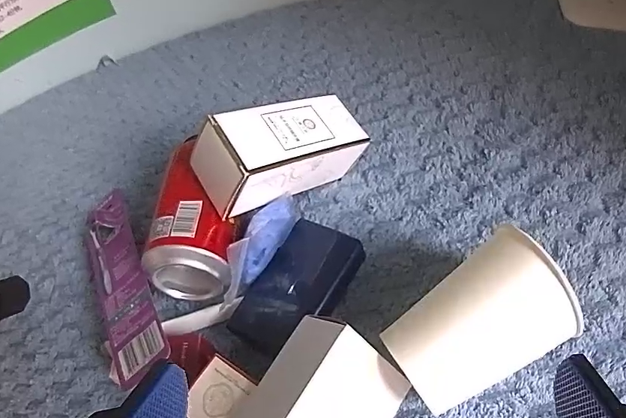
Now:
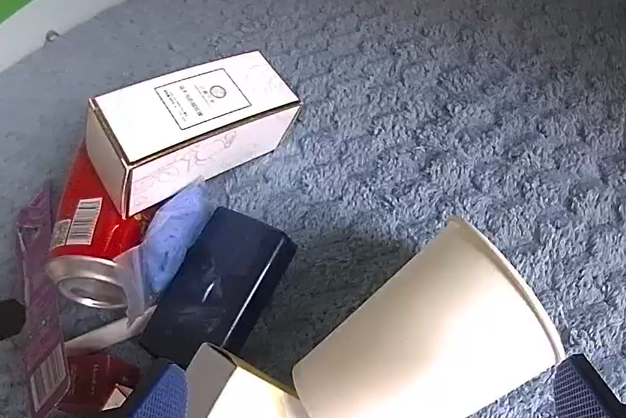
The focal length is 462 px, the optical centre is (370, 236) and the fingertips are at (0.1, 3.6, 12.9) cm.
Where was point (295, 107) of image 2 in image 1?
[365, 143]
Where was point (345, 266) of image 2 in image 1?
[408, 270]
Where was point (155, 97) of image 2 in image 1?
[262, 121]
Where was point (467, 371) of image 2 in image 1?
[509, 339]
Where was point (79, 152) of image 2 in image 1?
[172, 163]
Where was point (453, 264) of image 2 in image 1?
[503, 255]
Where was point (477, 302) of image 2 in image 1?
[522, 282]
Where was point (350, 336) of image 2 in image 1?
[424, 313]
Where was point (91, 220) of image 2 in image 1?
[193, 218]
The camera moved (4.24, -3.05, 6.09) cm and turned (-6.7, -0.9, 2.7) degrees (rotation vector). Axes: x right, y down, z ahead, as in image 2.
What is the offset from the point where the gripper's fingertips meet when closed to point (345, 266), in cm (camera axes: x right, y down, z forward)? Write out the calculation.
Match in image 1: (408, 270)
Lens distortion: small
Corrected for the turn = (408, 270) rotated by (6.7, 0.9, -2.7) degrees = (416, 214)
Disparity in x = 416 − 345 = 71 px
Pixels from centre = 416 − 370 = 46 px
Depth = (focal length × move right − pixels from centre × move ahead) / disparity = (462 × 4.24 − 46 × 6.09) / 71 = (1958.88 − 280.14) / 71 = 1678.74 / 71 = 23.6 cm
Right of the camera = (x − centre x) × depth / focal length = (345 − 370) × 23.6 / 462 = -1.3 cm
Down from the camera = (y − centre y) × depth / focal length = (266 − 236) × 23.6 / 462 = 1.5 cm
Offset = (right, down, depth) − fingertips = (-1.3, 1.5, 23.6) − (0.1, 3.6, 12.9) = (-1.4, -2.1, 10.7) cm
Is that point where the fingertips would close? no
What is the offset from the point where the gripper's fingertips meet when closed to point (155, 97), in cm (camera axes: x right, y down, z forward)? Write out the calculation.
Match in image 1: (262, 121)
Lens distortion: too large to triangulate
Estimated depth ≈ 21.3 cm
Right of the camera ≈ -11.1 cm
Down from the camera ≈ -7.2 cm
Offset = (right, down, depth) − fingertips = (-11.1, -7.2, 21.3) − (0.1, 3.6, 12.9) = (-11.2, -10.8, 8.4) cm
Is that point where the fingertips would close? no
